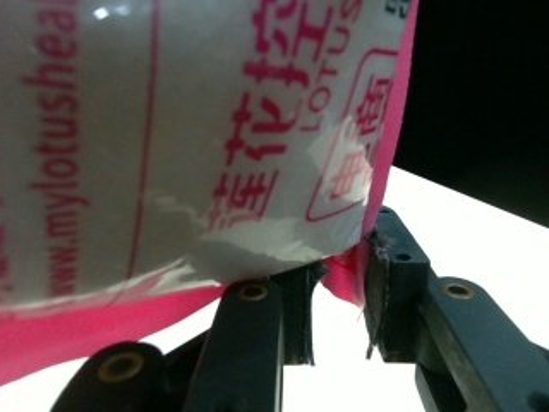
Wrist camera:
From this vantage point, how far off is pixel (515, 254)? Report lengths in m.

0.246 m

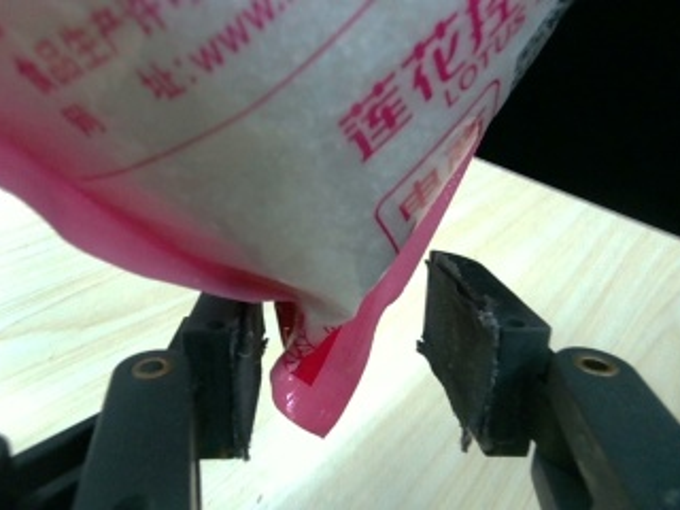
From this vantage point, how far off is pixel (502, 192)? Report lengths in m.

0.328 m

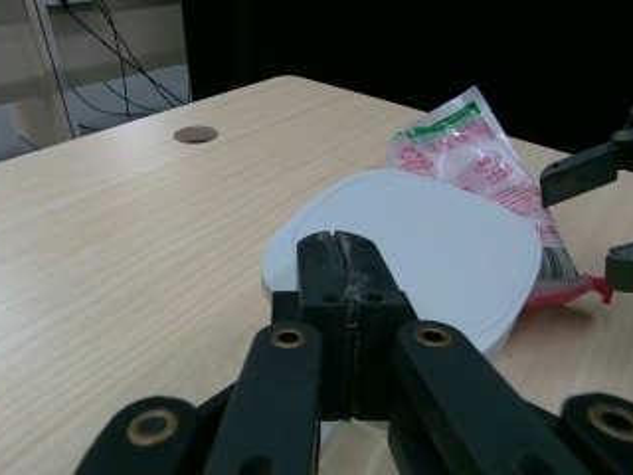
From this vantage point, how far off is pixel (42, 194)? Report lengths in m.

0.354 m

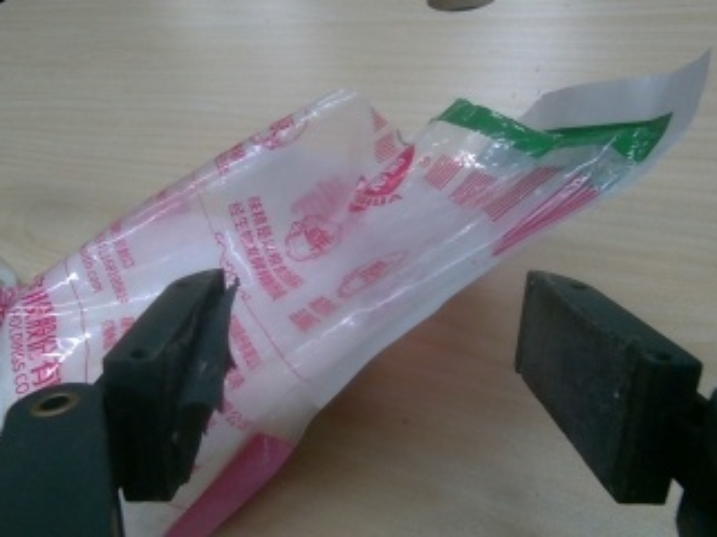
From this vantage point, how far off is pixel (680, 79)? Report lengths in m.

0.115 m

